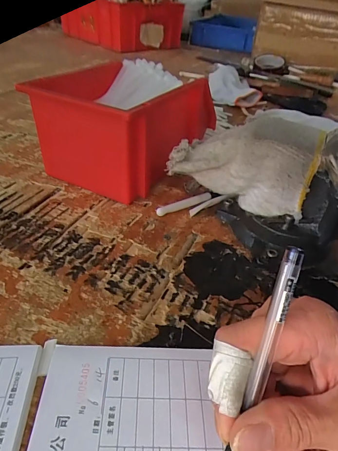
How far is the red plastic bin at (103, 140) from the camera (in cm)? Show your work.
Edges: (15, 86), (209, 87)
Physical span ≈ 26.8 cm
Span in the image = √((209 − 15)² + (87 − 86)²) = 194 px
Focal length ≈ 330 px
Distance = focal length × physical span ÷ span in the image = 330 × 26.8 ÷ 194 = 45.6 cm
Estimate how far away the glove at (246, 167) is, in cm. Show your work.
Edges: (173, 149), (307, 193)
Physical span ≈ 14.3 cm
Span in the image = √((307 − 173)² + (193 − 149)²) = 141 px
Distance = focal length × physical span ÷ span in the image = 330 × 14.3 ÷ 141 = 33.5 cm
